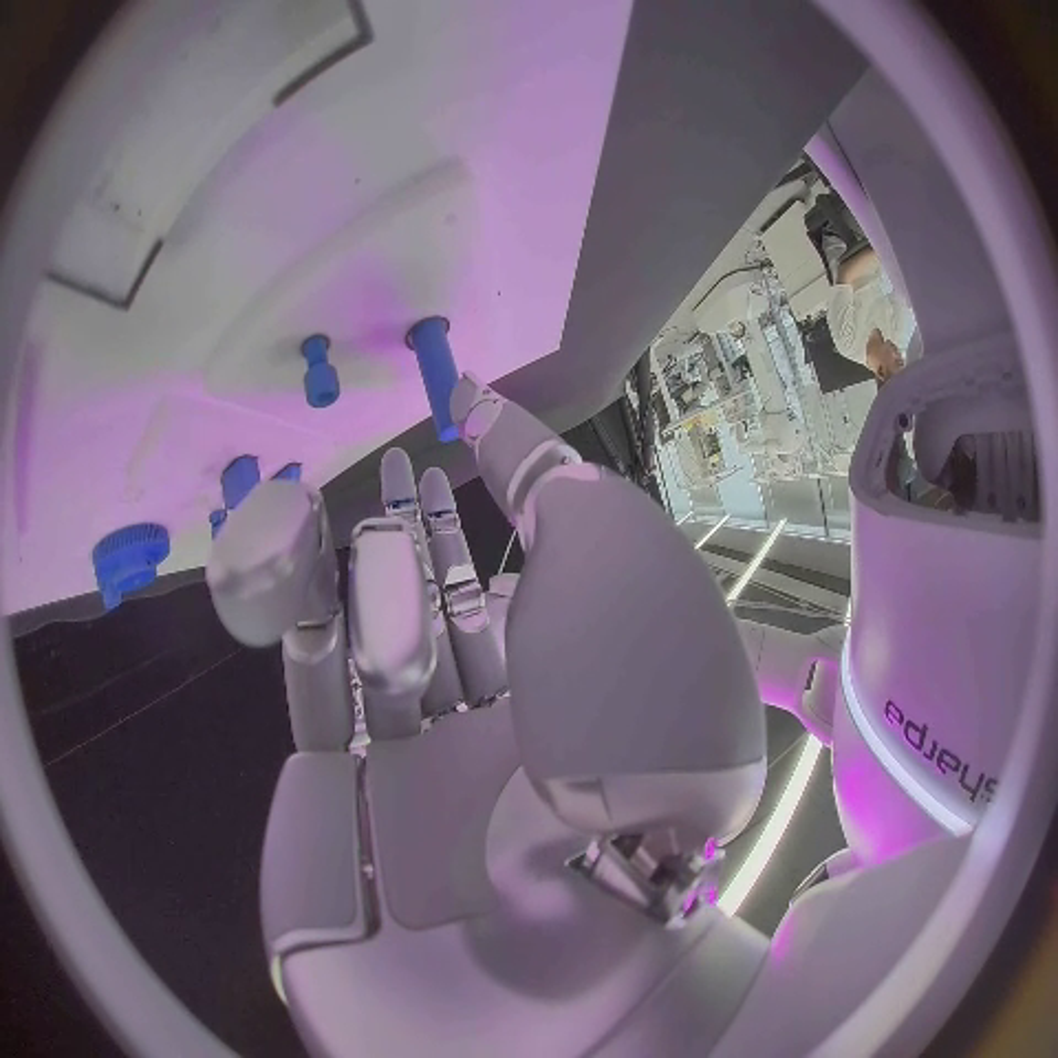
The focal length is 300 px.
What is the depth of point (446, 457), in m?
0.38
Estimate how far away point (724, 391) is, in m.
2.82
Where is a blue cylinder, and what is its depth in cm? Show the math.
Pixel: (430, 347)
Endpoints: (425, 320), (446, 442)
Size in the image = √((446 - 425)² + (442 - 320)²) = 124 px
Real size ≈ 4.8 cm
Depth = focal length · real size / size in the image = 300 · 4.8 / 124 = 11.6 cm
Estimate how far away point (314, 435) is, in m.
0.15
